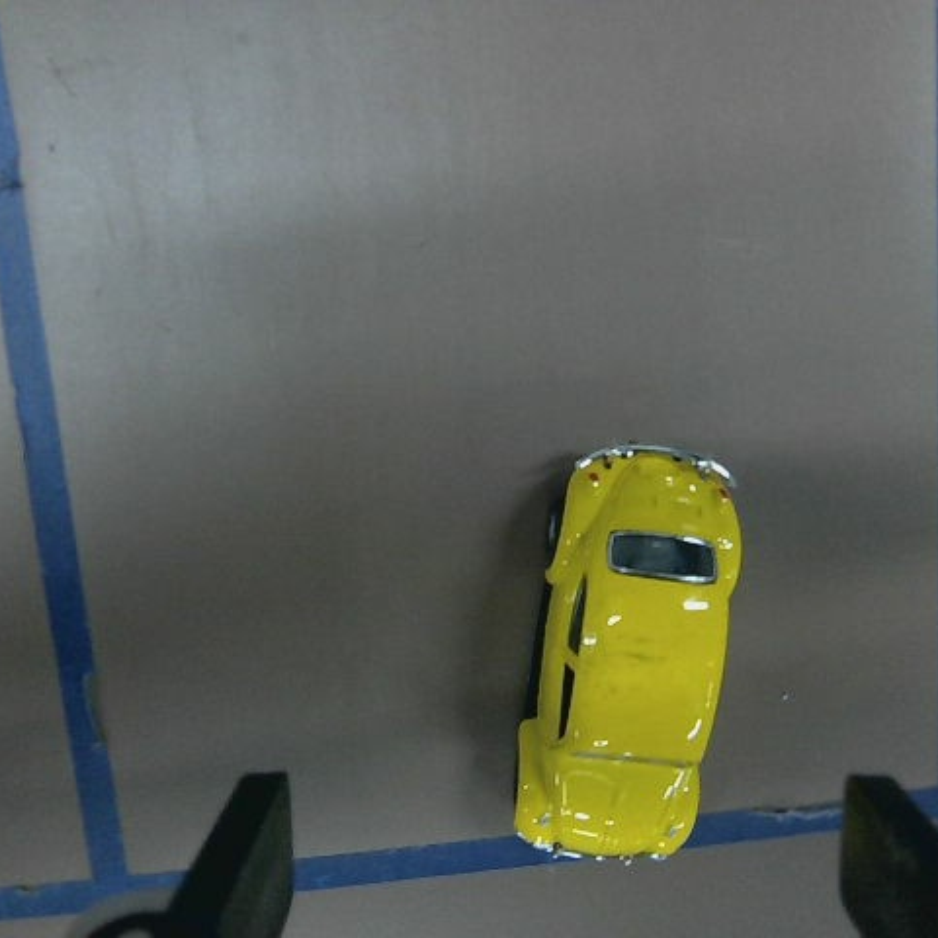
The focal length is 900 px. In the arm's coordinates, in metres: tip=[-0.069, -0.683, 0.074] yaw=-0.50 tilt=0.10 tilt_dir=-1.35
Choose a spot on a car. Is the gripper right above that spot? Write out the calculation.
Car: pixel (645, 546)
Where the gripper would land: (516, 638)
Error right in the image ≈ 0.026 m
Error up in the image ≈ 0.034 m
Image right, in the arm's axes = (cos(yaw), sin(yaw)) = (cos(-0.50), sin(-0.50)) = (0.878, -0.479)
Image up, in the arm's axes = (-sin(yaw), cos(yaw)) = (0.479, 0.878)
Move = error right × image right + error up × image up = 0.026 × (0.878, -0.479) + 0.034 × (0.479, 0.878) = (0.039, 0.017) m
New position = tip + move = (-0.069, -0.683) + (0.039, 0.017) = (-0.030, -0.666) m
Distance to move = √(0.039² + 0.017²) = 0.043 m
Lined up (within 0.02 m)? 0.043 ≥ 0.02, so no
